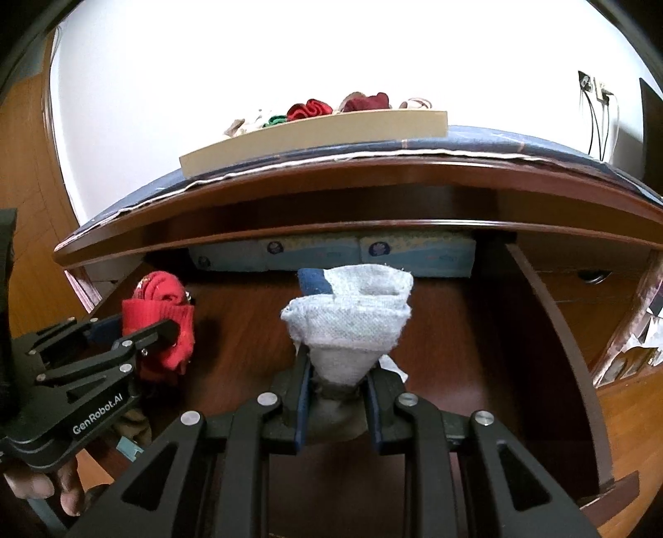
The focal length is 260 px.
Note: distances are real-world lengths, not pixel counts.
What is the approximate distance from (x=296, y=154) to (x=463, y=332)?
8.26 inches

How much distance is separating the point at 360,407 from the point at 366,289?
0.053 metres

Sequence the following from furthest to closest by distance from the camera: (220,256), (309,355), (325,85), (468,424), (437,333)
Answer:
1. (325,85)
2. (220,256)
3. (437,333)
4. (309,355)
5. (468,424)

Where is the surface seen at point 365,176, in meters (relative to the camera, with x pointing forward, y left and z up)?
(0.139, -0.020, 0.064)

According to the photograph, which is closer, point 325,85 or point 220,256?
point 220,256

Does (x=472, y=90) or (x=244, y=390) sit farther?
(x=472, y=90)

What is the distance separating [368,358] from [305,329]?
2.6 centimetres

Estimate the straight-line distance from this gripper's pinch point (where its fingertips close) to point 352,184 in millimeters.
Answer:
99

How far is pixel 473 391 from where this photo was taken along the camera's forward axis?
0.164 metres

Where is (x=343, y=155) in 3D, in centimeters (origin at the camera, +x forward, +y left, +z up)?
(14.7, -0.7, 8.3)

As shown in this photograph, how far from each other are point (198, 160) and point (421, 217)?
0.225m

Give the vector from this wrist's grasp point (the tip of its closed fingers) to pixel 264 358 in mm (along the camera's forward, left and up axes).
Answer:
(92, 62, -30)

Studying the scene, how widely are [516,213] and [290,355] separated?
220 millimetres

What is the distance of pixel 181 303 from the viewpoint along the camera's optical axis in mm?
167

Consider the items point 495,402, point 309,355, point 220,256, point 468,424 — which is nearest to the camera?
point 468,424

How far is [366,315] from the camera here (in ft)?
0.298

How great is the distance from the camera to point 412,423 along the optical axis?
0.069 m

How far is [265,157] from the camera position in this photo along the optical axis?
194 mm

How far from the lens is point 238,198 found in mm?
160

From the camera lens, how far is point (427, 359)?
7.68 inches

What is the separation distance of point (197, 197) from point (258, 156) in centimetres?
7.4

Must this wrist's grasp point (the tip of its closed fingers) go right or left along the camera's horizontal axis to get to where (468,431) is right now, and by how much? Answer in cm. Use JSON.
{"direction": "right", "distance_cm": 4.3}

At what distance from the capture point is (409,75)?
406mm

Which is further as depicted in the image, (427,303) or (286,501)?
(427,303)

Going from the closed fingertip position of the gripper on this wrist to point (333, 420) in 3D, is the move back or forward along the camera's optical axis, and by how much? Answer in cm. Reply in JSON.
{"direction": "back", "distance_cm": 2.9}

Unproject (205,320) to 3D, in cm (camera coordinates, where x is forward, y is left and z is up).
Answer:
(27.3, 14.8, -4.0)

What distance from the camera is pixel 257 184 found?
15.1 cm
